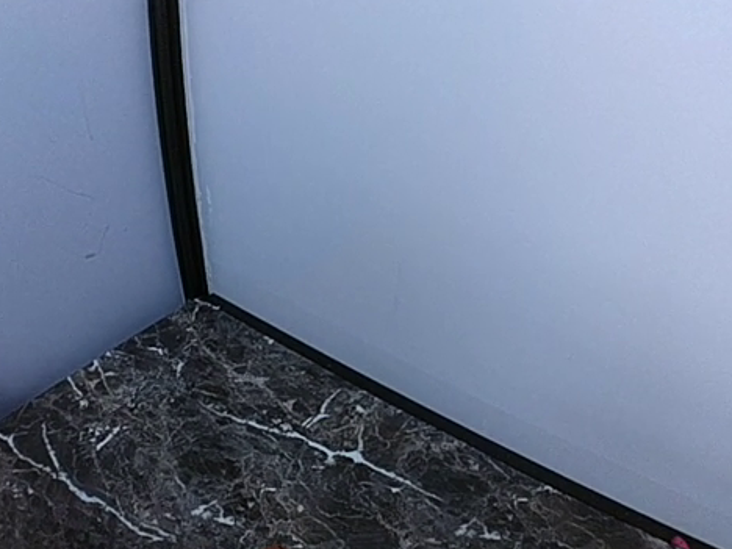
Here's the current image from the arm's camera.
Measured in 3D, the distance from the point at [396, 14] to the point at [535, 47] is 13.0 centimetres.
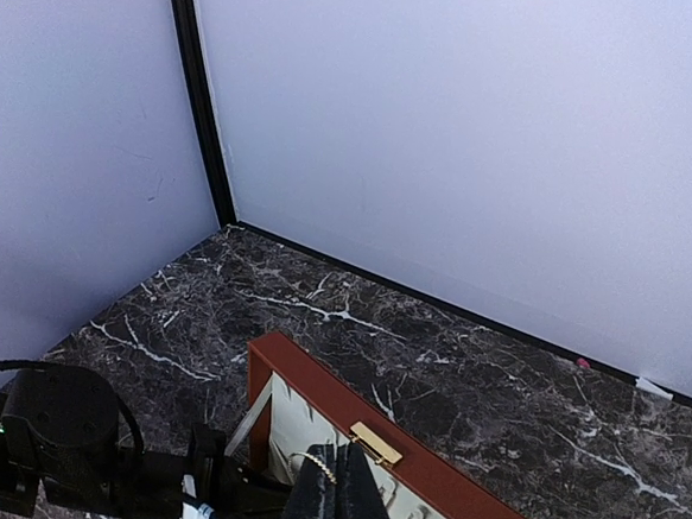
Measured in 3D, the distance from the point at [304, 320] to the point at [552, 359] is 35.9 centimetres.
